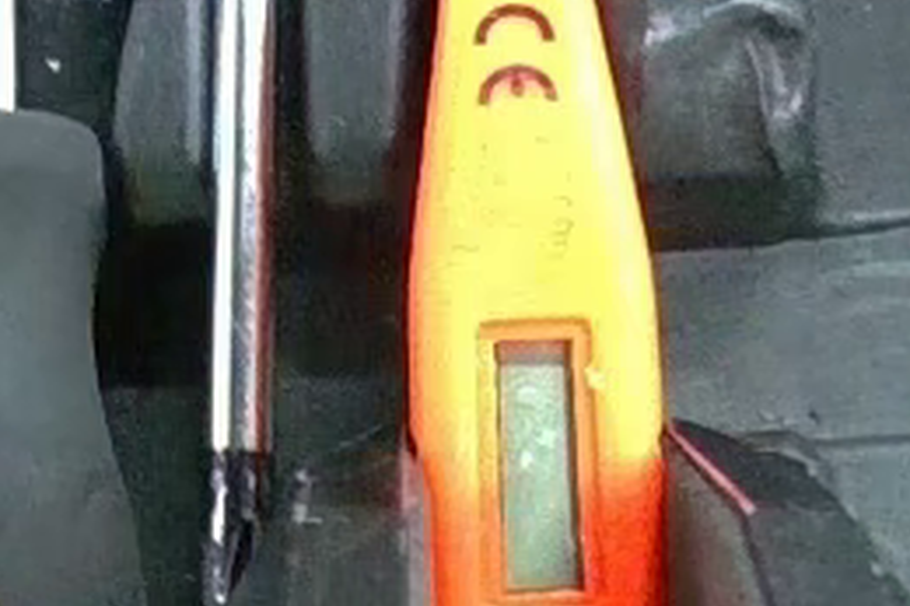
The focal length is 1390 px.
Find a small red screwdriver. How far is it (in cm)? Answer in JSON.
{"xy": [537, 572], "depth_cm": 8.6}
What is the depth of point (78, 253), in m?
0.096
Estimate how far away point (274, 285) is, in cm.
10.9
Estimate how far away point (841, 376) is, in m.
0.108
